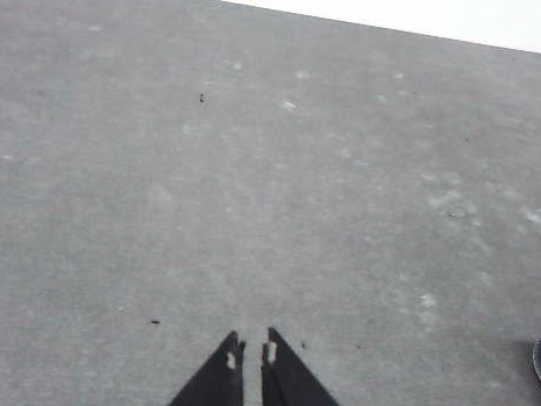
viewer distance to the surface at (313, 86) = 519 mm
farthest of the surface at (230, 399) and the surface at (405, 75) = the surface at (405, 75)
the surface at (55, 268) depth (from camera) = 268 mm
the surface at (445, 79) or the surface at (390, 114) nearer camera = the surface at (390, 114)
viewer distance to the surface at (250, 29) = 621 mm
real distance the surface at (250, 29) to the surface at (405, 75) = 183 mm
